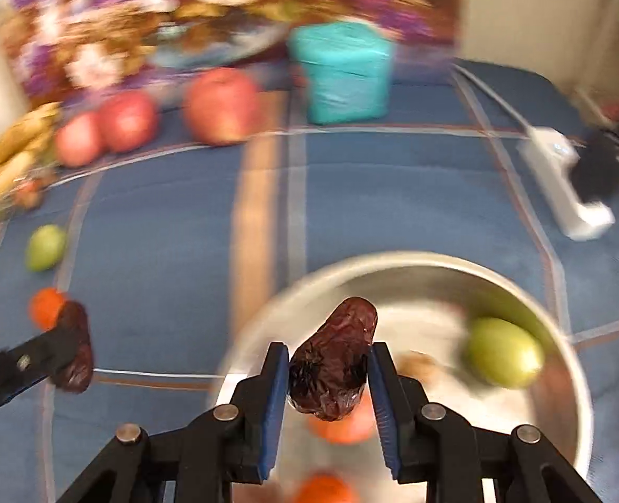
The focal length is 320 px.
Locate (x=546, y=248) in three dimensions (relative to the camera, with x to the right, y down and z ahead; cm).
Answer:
(19.2, -0.5, 21.1)

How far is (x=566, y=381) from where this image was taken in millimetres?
146

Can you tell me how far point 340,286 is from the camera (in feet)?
0.635

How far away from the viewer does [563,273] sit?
19.9cm

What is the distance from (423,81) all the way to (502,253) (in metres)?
0.240

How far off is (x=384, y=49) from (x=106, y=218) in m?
0.306

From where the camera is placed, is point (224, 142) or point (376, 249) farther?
point (224, 142)

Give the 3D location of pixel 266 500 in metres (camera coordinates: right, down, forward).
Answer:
(-0.028, 0.148, 0.150)

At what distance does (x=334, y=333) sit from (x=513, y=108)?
36.5cm

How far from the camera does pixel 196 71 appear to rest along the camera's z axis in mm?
322

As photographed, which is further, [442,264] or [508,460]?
[442,264]

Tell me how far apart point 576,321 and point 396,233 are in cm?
16.6

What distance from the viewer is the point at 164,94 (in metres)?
0.341

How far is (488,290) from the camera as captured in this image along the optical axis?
0.606ft

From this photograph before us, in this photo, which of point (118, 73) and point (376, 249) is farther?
point (118, 73)

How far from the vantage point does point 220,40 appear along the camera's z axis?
11.62 inches

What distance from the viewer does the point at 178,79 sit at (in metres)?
0.327

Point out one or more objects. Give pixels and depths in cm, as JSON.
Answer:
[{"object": "metal bowl", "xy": [573, 371], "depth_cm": 14.3}, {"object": "green fruit", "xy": [505, 353], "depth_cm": 15.7}, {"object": "teal box", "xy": [347, 71], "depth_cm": 25.3}]
